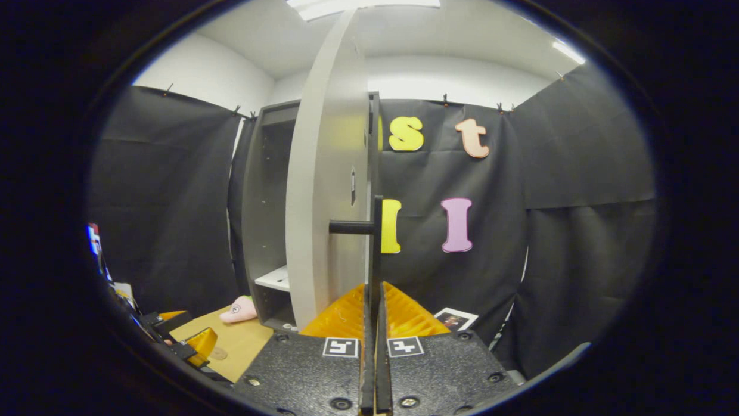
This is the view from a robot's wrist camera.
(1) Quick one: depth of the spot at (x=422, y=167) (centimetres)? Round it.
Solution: 95 centimetres
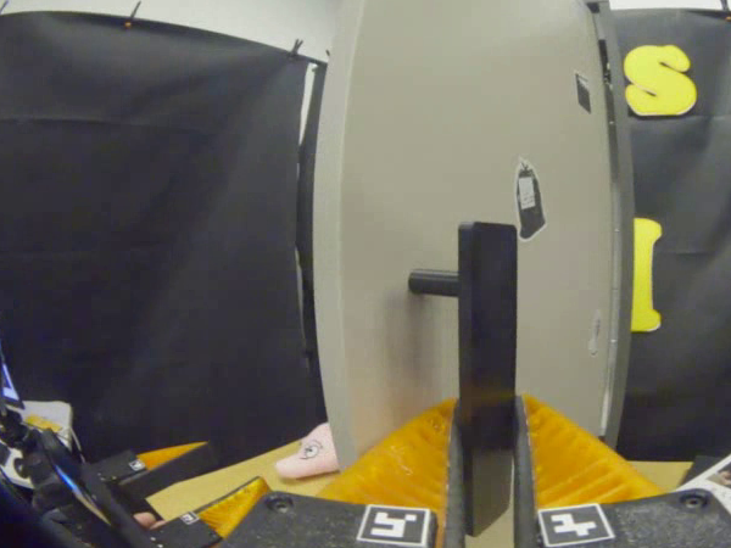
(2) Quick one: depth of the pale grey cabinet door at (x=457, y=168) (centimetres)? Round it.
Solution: 15 centimetres
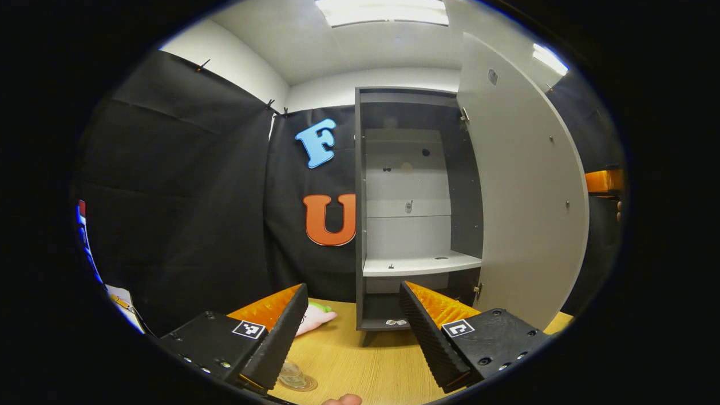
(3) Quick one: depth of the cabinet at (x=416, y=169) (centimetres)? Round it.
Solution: 70 centimetres
